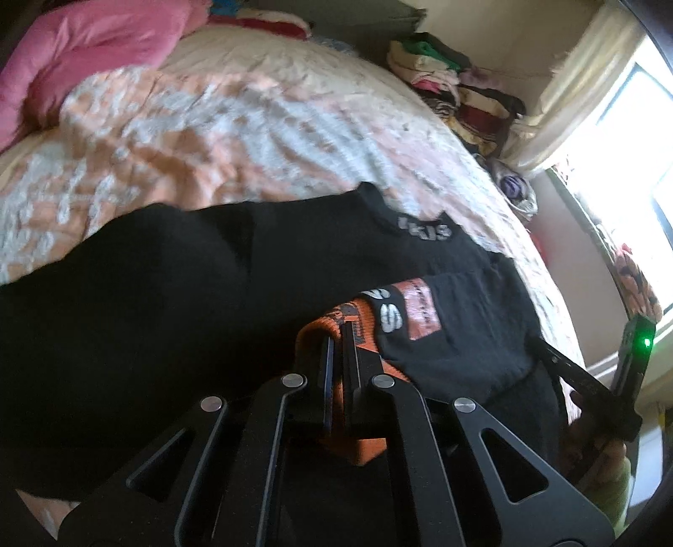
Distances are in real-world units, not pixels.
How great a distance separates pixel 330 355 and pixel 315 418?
3.2 cm

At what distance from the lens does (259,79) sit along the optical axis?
1.173 ft

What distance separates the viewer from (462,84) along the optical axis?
1.214m

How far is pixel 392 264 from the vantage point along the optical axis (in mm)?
213

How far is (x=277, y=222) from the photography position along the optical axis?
0.586ft

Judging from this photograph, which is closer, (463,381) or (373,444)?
(373,444)

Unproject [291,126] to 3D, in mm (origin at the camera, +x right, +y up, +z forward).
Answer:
(-58, 187, 303)

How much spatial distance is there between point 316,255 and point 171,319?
106mm

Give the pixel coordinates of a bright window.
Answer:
(631, 168)

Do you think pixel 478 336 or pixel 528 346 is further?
pixel 528 346

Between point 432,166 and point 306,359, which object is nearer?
point 306,359

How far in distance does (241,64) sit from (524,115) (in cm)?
198.9

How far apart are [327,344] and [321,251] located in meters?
0.094

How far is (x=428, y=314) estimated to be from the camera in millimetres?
189

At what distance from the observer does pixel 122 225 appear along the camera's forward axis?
0.103 meters

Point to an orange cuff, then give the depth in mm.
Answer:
[332,324], 127 mm

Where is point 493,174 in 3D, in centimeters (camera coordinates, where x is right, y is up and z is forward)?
(97.5, 58.0, 132.0)

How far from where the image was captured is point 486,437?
0.052m

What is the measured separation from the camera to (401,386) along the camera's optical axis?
0.239ft
